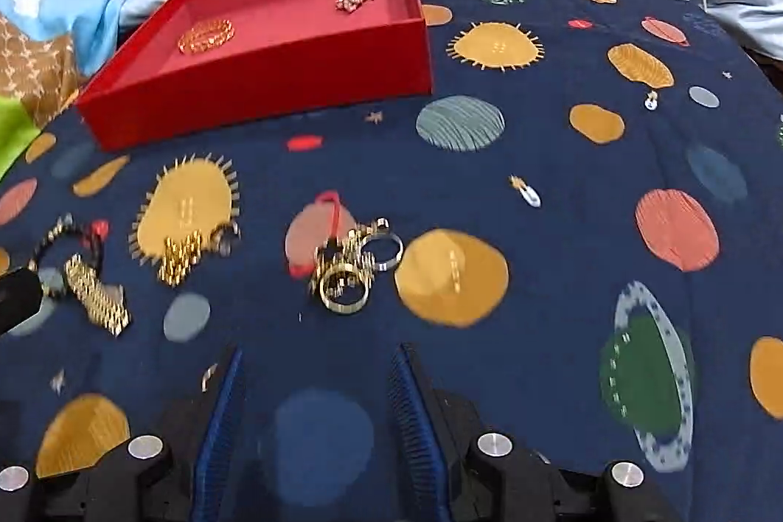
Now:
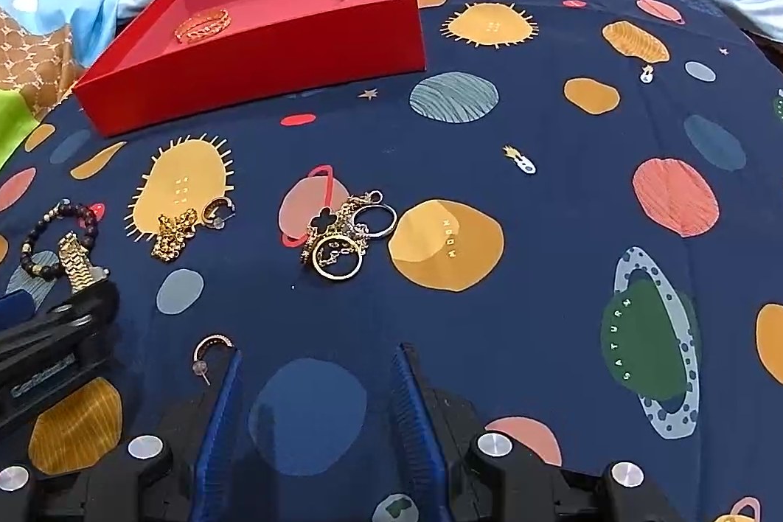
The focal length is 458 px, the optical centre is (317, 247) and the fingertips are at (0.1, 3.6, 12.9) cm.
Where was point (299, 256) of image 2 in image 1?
[306, 287]
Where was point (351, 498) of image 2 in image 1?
out of view
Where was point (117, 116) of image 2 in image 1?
[120, 131]
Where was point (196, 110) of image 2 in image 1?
[201, 128]
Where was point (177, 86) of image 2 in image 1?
[181, 102]
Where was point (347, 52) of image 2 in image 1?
[353, 73]
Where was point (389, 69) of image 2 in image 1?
[395, 92]
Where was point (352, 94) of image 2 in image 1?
[358, 117]
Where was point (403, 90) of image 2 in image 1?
[409, 114]
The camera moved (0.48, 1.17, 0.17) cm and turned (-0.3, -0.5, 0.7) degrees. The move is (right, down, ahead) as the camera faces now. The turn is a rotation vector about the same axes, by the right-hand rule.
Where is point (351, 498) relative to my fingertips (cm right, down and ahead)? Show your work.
Same point in image 1: out of view, so can't triangulate
Depth by eye ≈ 12.9 cm
Right of the camera ≈ 1.1 cm
Down from the camera ≈ 7.9 cm
From the fingertips = (right, down, depth) - fingertips = (1.1, 7.9, 12.9) - (0.1, 3.6, 12.9) = (1.0, 4.3, 0.0) cm
Would closing now pinch that exact spot? no
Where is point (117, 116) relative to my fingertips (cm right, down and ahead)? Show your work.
Same point in image 1: (120, 131)
Lens distortion: too large to triangulate
Depth by eye ≈ 29.7 cm
Right of the camera ≈ -14.4 cm
Down from the camera ≈ -9.4 cm
From the fingertips = (right, down, depth) - fingertips = (-14.4, -9.4, 29.7) - (0.1, 3.6, 12.9) = (-14.5, -13.0, 16.8) cm
Would closing now pinch that exact spot? no
